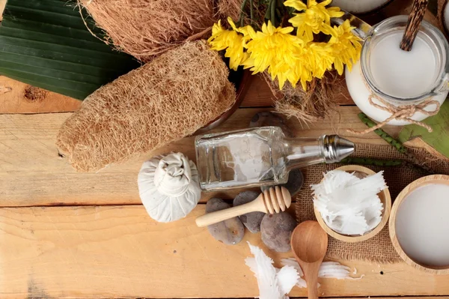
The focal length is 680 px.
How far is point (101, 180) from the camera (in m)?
0.800
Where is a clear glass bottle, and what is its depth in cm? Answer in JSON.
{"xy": [261, 156], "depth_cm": 74.6}
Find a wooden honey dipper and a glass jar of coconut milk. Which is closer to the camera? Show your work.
Wooden honey dipper: at (257, 205), depth ≈ 74.3 cm
Glass jar of coconut milk: at (399, 70), depth ≈ 63.9 cm
Compare the depths: 63.9 < 74.3
Closer to the camera: glass jar of coconut milk
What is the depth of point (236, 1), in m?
0.660
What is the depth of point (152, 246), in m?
0.799
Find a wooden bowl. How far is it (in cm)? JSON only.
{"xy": [384, 213], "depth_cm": 73.5}
